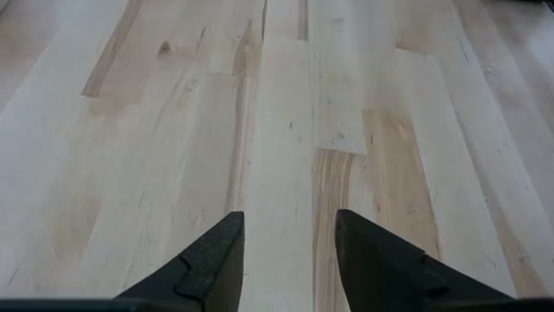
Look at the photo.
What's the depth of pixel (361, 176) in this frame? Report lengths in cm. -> 25.1
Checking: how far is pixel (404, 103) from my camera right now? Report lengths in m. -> 0.305
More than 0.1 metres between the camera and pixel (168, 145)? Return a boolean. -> true
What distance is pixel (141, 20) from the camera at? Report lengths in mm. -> 310
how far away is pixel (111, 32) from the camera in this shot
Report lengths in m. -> 0.294
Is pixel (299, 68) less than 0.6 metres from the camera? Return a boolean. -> true
